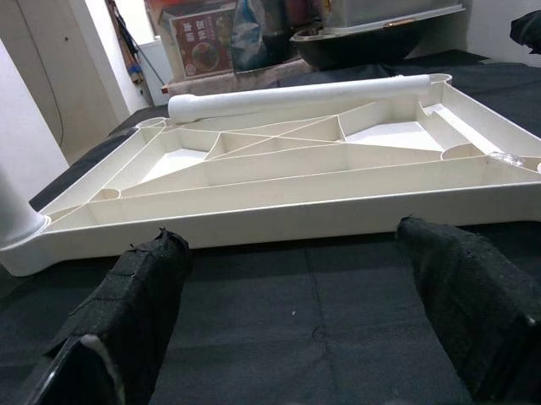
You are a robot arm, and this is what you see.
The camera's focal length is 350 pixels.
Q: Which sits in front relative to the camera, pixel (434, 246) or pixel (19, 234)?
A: pixel (434, 246)
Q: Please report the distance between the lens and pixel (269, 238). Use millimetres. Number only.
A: 282
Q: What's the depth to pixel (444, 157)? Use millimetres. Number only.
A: 304
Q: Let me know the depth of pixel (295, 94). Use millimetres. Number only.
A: 500
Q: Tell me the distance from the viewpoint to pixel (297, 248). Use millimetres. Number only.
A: 278
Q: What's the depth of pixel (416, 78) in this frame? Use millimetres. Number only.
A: 466
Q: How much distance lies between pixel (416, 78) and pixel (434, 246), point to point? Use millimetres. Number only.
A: 447
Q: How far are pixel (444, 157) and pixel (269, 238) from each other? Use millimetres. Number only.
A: 170
